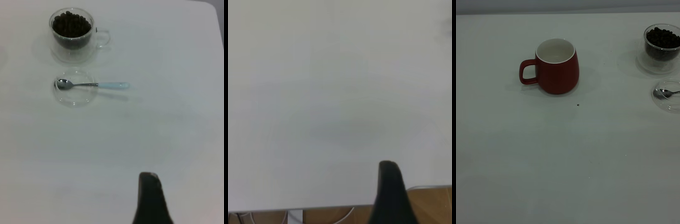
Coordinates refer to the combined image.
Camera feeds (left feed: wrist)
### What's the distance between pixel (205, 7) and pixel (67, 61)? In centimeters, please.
Approximately 37.0 cm

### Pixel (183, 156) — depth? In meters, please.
Approximately 0.504 m

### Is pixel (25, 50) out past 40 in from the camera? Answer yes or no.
No

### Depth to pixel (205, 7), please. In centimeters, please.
Approximately 70.6 cm

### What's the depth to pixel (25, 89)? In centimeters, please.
Approximately 54.4 cm

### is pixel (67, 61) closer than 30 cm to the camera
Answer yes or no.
No

